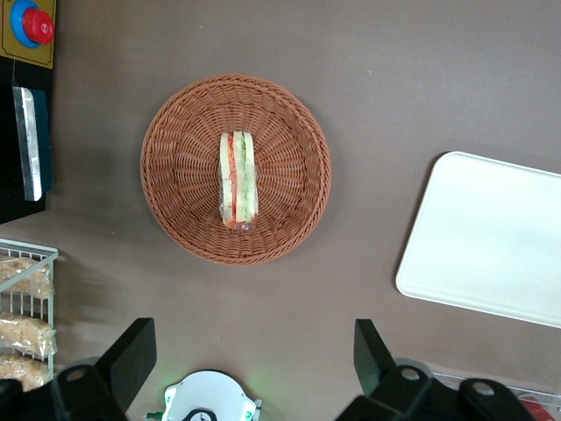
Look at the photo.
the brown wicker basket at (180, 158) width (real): 29 centimetres
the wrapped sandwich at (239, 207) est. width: 5 centimetres
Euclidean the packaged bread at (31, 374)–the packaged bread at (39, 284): 18 centimetres
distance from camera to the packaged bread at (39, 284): 61 centimetres
